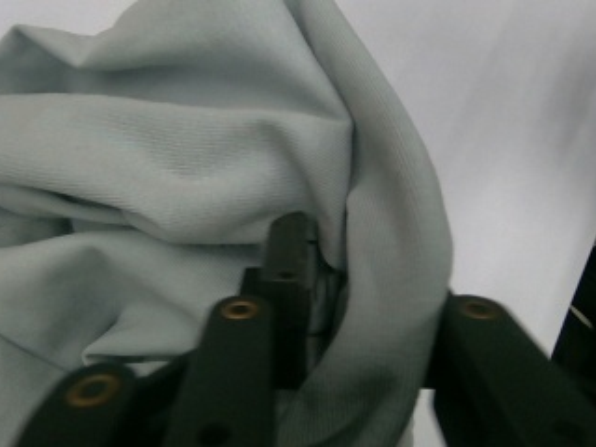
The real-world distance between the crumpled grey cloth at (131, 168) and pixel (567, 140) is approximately 264 mm.
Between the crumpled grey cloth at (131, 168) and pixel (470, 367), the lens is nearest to pixel (470, 367).
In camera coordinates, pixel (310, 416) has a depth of 85 mm.
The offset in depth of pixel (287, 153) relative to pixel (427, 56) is -146 mm.
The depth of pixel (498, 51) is 261 mm.
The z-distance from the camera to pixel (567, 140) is 257 mm.
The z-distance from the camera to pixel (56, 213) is 139 mm.
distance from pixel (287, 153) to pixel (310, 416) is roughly 63 mm
